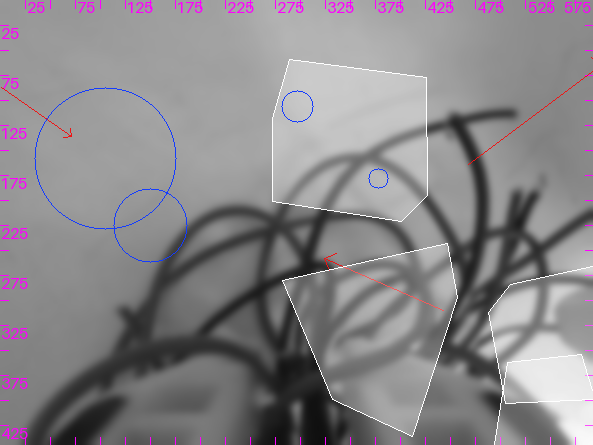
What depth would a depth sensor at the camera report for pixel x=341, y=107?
roughly 142 mm
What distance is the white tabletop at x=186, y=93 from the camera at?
roughly 124 mm
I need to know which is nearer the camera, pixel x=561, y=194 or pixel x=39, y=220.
pixel x=39, y=220
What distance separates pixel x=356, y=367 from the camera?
roughly 68 mm
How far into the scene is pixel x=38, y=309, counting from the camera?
roughly 104 mm
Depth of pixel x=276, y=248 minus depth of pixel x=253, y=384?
roughly 52 mm
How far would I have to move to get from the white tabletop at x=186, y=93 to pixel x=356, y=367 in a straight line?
roughly 102 mm
